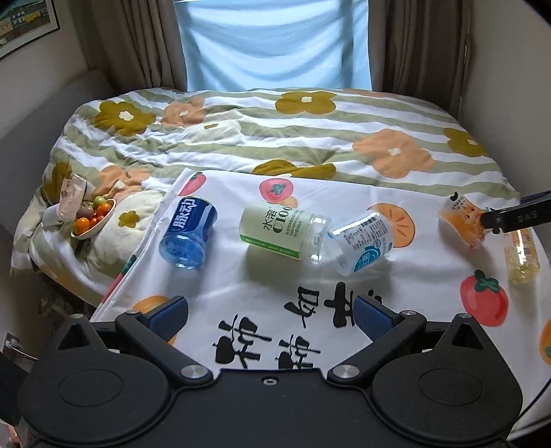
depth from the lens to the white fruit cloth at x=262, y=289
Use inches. 12.5 inches.
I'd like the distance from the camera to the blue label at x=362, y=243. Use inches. 10.9 inches.
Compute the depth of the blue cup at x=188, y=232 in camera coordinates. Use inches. 12.4 inches.
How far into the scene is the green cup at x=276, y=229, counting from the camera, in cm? 30.5 centimeters.
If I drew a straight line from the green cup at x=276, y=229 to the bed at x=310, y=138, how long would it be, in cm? 64.9 centimeters.
